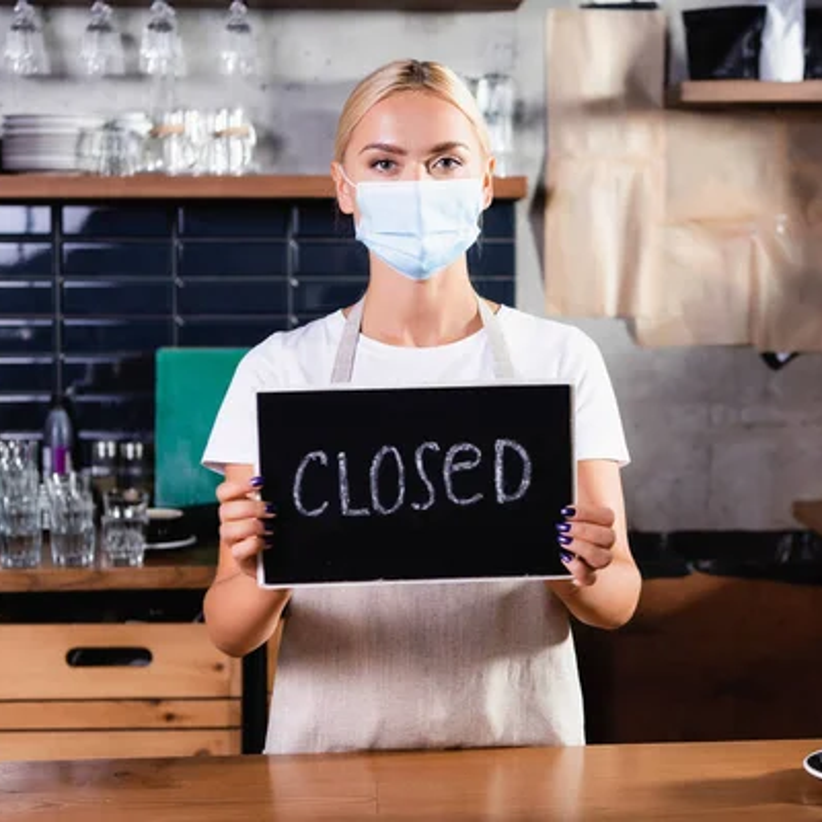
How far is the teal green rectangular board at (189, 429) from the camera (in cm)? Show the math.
Endpoints: (200, 347), (196, 506)
Actual span: about 39.5 cm
Span in the image = sqrt((200 - 196)^2 + (506 - 347)^2) = 159 px
Focal length: about 1670 px
Depth = focal length * actual span / span in the image = 1670 * 39.5 / 159 = 414.9 cm
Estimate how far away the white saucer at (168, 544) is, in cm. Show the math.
Endpoints: (145, 548), (197, 540)
Actual span: about 11.8 cm
Span in the image = sqrt((197 - 145)^2 + (548 - 540)^2) = 53 px
Depth = focal length * actual span / span in the image = 1670 * 11.8 / 53 = 371.8 cm
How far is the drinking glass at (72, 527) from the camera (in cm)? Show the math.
Endpoints: (65, 478), (65, 567)
Actual span: about 18.9 cm
Span in the image = 567 - 478 = 89 px
Depth = focal length * actual span / span in the image = 1670 * 18.9 / 89 = 354.6 cm
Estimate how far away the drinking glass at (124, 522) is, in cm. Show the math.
Endpoints: (125, 489), (123, 566)
Actual span: about 16.6 cm
Span in the image = sqrt((125 - 123)^2 + (566 - 489)^2) = 77 px
Depth = focal length * actual span / span in the image = 1670 * 16.6 / 77 = 360.0 cm
